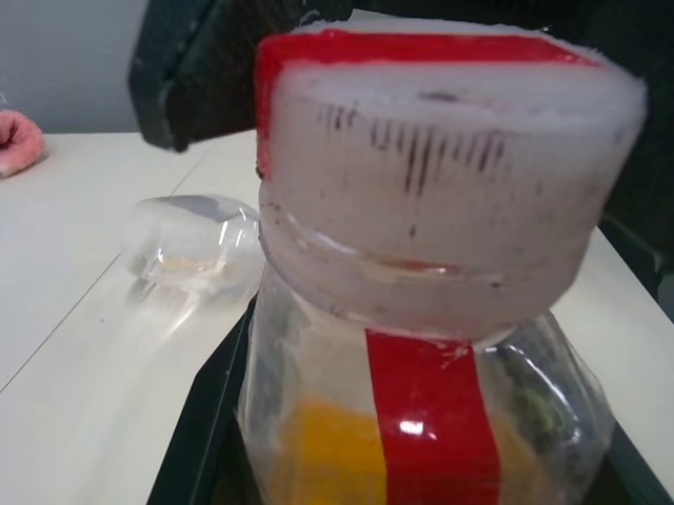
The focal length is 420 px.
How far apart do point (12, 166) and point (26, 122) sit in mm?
76

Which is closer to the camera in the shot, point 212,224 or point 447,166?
point 447,166

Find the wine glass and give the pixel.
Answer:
(195, 247)

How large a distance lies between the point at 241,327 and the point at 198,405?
0.014 meters

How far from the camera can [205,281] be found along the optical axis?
276mm

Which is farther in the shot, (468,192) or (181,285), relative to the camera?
(181,285)

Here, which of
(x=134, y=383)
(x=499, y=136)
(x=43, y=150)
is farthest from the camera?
(x=43, y=150)

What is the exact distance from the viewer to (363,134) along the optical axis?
0.202ft

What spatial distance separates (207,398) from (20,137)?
624 millimetres

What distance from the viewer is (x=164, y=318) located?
28.0 centimetres

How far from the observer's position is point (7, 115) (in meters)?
0.525

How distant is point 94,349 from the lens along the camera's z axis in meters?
0.261

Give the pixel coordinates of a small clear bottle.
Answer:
(421,316)

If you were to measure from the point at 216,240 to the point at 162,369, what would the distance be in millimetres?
85

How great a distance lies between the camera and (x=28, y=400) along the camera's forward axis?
9.11 inches

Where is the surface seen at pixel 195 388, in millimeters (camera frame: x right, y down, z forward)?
(-23, 21, 66)

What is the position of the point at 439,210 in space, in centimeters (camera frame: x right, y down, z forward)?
(1.6, -0.7, 6.5)

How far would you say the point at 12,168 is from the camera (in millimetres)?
500

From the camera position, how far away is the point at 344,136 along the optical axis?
0.206 ft
